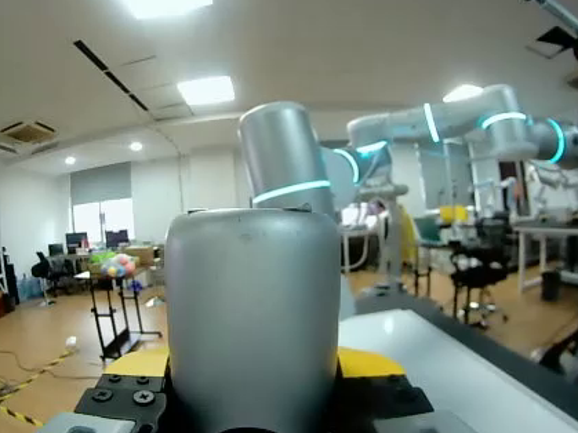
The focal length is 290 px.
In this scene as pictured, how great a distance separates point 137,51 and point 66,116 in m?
1.641

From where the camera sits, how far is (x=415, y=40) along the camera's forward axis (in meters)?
2.341

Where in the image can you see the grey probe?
(253, 295)

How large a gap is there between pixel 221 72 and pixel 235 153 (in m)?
2.151

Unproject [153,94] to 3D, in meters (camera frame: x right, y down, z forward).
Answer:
(-1.548, -1.453, 2.951)

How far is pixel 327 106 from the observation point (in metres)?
4.042

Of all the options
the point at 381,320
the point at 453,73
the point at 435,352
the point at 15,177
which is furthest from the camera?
the point at 15,177

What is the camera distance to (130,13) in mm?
1507

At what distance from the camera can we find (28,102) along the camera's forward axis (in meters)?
2.047

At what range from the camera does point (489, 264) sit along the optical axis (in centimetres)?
212.1

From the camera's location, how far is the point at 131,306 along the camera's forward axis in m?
3.238

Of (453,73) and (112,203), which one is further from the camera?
(112,203)

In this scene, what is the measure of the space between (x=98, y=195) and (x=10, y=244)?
1975mm

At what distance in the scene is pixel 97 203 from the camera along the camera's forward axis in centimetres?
457.7

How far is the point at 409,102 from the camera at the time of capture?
4.015 meters

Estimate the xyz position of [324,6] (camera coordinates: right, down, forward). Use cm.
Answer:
(33.0, -167.1, 188.0)

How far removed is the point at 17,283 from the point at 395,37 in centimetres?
633.2

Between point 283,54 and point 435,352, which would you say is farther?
point 283,54
